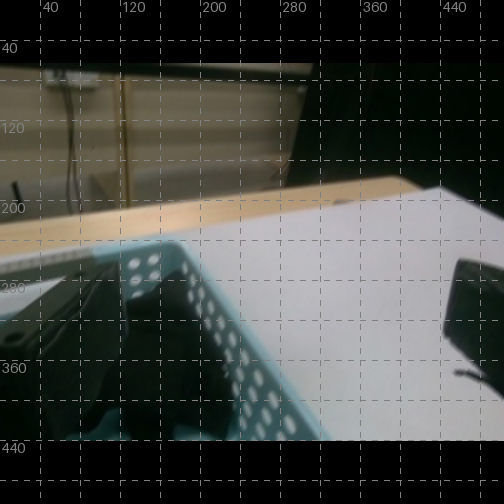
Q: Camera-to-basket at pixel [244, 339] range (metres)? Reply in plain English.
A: About 0.197 m.
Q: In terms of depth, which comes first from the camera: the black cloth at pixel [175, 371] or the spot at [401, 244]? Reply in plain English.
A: The black cloth at pixel [175, 371] is the nearer one.
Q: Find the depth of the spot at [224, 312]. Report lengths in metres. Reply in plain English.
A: Around 0.213 m.
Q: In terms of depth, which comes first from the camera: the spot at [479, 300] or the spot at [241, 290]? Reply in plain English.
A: Should be the spot at [479, 300].
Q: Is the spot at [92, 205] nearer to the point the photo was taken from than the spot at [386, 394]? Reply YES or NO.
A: NO
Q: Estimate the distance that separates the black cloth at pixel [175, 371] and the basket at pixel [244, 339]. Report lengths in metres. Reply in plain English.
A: roughly 0.056 m
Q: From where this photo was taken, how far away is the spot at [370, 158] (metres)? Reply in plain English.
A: About 1.516 m.
